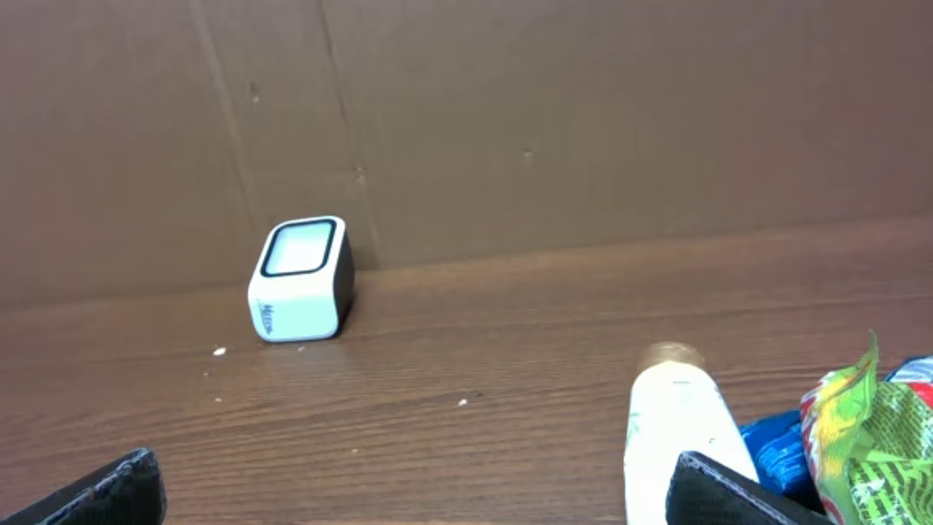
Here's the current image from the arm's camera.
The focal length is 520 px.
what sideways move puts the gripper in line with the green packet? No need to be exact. 20 cm to the right, approximately.
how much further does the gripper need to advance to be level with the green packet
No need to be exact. Close to 11 cm.
